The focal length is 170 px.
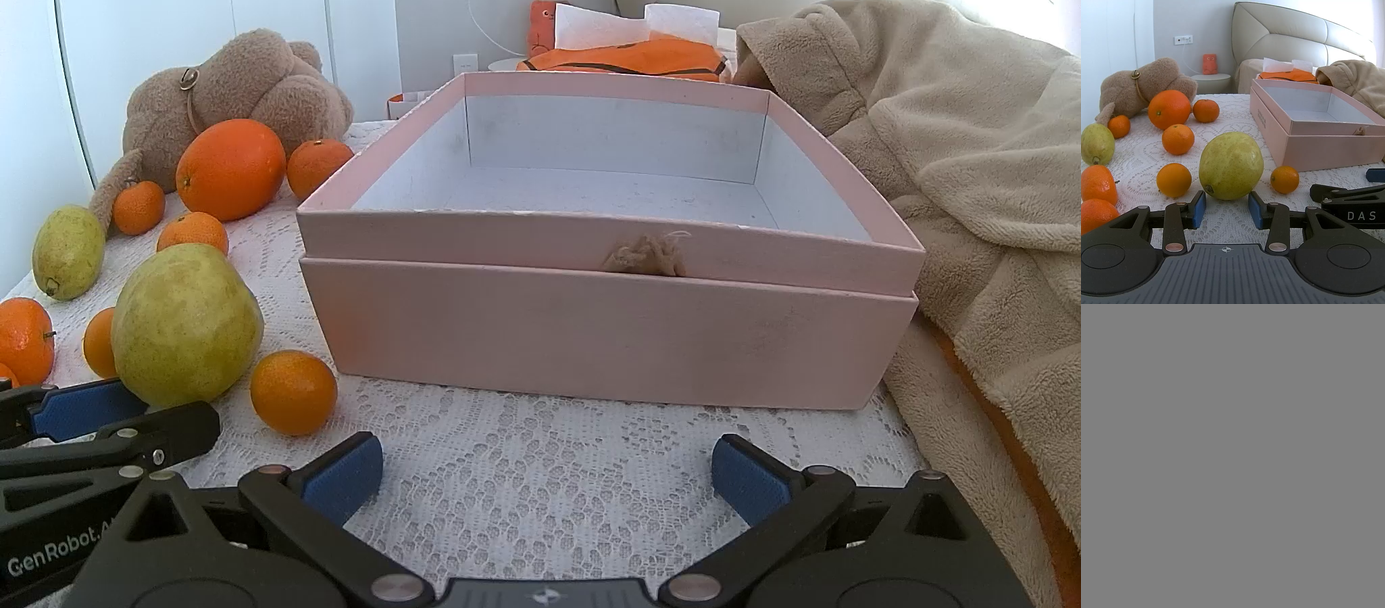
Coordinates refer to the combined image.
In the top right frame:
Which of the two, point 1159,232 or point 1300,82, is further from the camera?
point 1300,82

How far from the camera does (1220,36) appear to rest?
1337 mm

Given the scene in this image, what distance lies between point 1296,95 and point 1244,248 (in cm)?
34.9

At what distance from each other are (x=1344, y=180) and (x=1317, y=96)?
0.230 m

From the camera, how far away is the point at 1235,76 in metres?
1.463

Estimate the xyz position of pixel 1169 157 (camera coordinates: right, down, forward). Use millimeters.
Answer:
(-83, 7, 218)

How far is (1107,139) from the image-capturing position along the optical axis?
190mm

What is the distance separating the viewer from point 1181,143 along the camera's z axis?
211 millimetres

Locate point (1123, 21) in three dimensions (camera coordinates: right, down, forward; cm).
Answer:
(-64.3, -78.7, 66.9)

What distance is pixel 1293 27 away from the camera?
47.82 inches

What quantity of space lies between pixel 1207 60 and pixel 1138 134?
4.573 ft

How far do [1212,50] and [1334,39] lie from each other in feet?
4.100

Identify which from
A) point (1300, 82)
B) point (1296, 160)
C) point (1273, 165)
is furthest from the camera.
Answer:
point (1300, 82)

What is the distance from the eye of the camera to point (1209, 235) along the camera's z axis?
132 mm

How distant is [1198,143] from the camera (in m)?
0.248

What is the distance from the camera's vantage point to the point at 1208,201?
162 millimetres

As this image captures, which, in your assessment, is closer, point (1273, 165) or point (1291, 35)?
point (1273, 165)

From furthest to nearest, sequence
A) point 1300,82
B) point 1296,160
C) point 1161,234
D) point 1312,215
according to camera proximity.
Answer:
point 1300,82 → point 1296,160 → point 1161,234 → point 1312,215

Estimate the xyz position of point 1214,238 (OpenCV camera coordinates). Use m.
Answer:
(-0.014, 0.070, 0.130)

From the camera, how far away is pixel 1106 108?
248mm

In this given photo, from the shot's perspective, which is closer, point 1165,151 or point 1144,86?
point 1165,151

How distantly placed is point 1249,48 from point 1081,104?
50.03 inches

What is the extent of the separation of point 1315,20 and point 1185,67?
1.355 m
